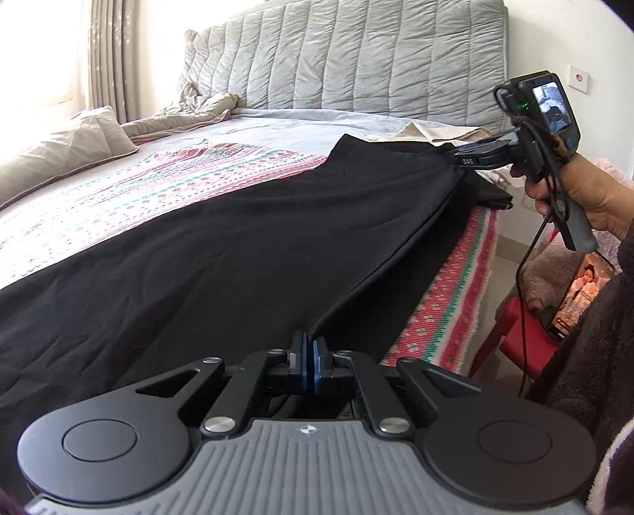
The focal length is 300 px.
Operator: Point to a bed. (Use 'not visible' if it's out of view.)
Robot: column 130, row 190
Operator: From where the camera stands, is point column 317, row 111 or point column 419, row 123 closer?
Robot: Point column 419, row 123.
